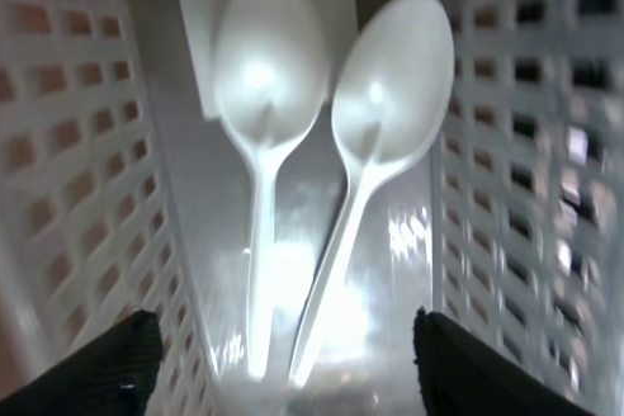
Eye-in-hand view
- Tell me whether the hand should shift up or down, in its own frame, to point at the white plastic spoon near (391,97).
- For pointing at the white plastic spoon near (391,97), the required vertical shift in the gripper frame is up.
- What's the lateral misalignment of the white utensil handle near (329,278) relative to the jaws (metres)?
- Maybe 0.021 m to the right.
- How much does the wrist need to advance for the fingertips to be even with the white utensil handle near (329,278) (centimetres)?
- Around 7.2 cm to go.
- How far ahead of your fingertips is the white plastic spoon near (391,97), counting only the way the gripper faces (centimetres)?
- The white plastic spoon near (391,97) is 6.6 cm ahead.
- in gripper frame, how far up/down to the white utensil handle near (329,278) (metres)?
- The TCP, moving up or down in gripper coordinates to center on the white utensil handle near (329,278), needs to go 0.042 m down.
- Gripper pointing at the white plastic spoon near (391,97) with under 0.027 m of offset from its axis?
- No
